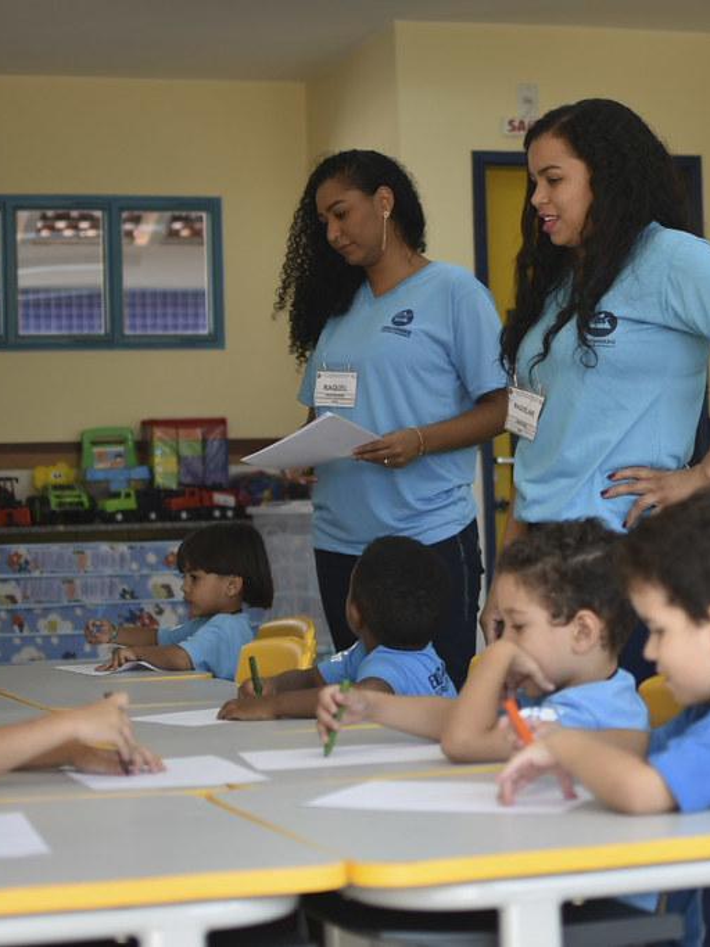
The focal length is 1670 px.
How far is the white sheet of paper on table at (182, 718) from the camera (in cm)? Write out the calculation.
Edges: (133, 720), (219, 713)
Physical span ≈ 14.3 cm
Span in pixels = √((219 - 133)² + (720 - 713)²) = 86 px
Depth = focal length × physical span / span in pixels = 1670 × 14.3 / 86 = 277.7 cm
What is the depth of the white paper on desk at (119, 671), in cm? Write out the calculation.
Edges: (60, 671), (160, 670)
Physical span ≈ 23.1 cm
Span in pixels = √((160 - 60)² + (671 - 670)²) = 100 px
Depth = focal length × physical span / span in pixels = 1670 × 23.1 / 100 = 385.8 cm
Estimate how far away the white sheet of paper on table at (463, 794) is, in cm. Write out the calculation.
Edges: (315, 797), (587, 797)
Physical span ≈ 30.3 cm
Span in pixels = 587 - 315 = 272 px
Depth = focal length × physical span / span in pixels = 1670 × 30.3 / 272 = 186.0 cm
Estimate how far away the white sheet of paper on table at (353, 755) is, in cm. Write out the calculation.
Edges: (244, 762), (440, 750)
Physical span ≈ 26.5 cm
Span in pixels = √((440 - 244)² + (762 - 750)²) = 196 px
Depth = focal length × physical span / span in pixels = 1670 × 26.5 / 196 = 225.8 cm
